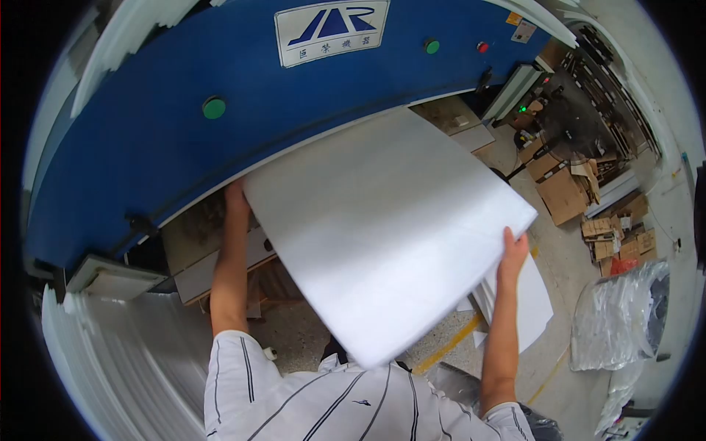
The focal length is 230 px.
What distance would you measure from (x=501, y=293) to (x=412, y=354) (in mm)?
1268

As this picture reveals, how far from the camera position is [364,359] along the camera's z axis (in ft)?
1.231

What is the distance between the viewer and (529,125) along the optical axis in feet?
7.141

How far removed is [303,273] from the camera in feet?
1.400

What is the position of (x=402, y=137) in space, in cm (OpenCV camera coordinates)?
(8.6, -19.7, 52.4)

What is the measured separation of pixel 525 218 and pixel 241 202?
663 mm

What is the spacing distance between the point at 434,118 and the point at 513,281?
2.460 feet

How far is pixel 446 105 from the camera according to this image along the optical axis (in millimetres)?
844

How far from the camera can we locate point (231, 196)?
1.570 ft

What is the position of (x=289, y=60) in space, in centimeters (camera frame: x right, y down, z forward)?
(-12.8, -26.3, 29.2)

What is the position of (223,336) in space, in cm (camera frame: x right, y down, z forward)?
(-24.2, 19.9, 28.5)

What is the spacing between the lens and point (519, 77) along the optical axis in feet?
2.216

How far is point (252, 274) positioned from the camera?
2.628 ft

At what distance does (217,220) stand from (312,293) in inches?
17.56

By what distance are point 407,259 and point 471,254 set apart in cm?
13.5

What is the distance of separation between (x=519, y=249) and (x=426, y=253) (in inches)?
8.35

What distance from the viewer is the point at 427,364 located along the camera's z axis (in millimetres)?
1383

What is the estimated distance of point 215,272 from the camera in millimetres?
397
